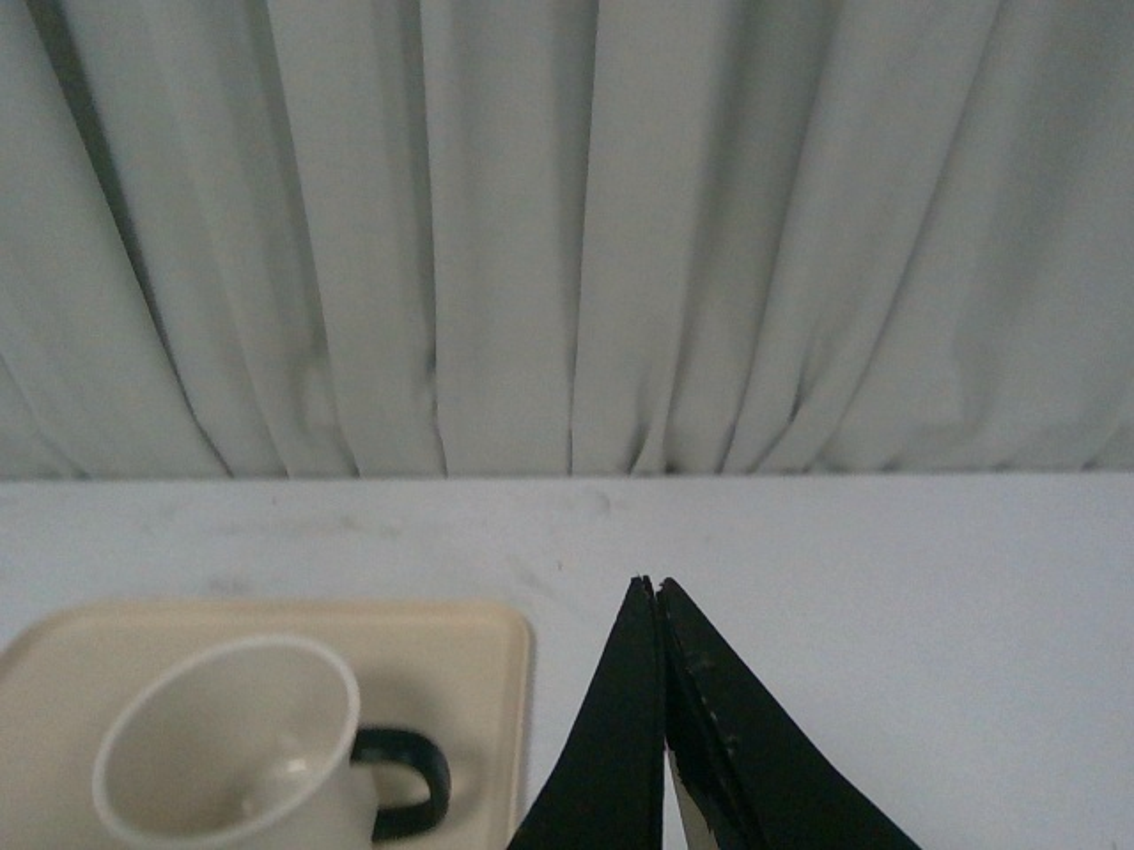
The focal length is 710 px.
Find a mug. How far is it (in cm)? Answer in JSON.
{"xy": [231, 757], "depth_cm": 32.6}
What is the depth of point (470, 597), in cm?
46.7
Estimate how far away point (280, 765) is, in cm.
34.6
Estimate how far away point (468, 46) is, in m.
0.38
